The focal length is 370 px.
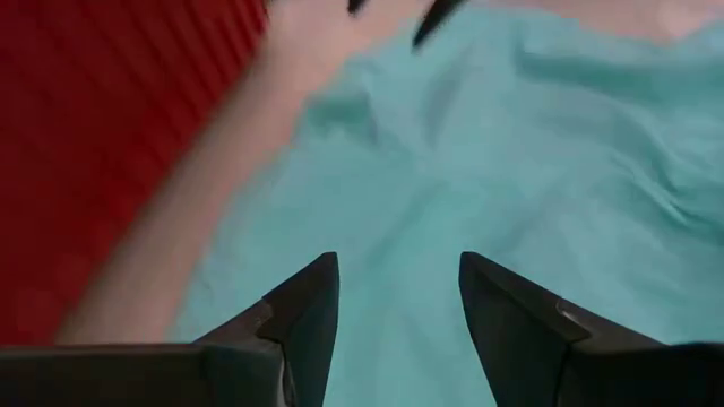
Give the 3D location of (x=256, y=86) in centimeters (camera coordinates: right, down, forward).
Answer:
(-13.7, -15.2, 45.7)

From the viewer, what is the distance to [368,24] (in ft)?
1.68

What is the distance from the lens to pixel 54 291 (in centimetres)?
25.9

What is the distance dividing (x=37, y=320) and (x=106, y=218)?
0.08 m

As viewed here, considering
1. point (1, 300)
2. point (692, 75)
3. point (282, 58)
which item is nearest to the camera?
point (1, 300)

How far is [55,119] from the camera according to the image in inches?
9.64

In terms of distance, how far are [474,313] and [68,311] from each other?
12.20 inches

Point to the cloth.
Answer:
(475, 147)

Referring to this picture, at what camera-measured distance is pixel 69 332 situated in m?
0.28

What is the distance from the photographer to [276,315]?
0.07 metres

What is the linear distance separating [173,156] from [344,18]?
12.78 inches

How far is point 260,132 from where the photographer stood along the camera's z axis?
39.9cm

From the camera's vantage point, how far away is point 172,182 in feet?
1.21

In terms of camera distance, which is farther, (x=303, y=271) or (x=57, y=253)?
(x=57, y=253)

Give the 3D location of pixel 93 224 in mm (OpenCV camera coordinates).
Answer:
(-212, 13, 282)

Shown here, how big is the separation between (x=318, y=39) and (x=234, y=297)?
382 millimetres

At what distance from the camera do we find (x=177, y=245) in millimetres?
318

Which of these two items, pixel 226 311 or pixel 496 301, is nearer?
pixel 496 301
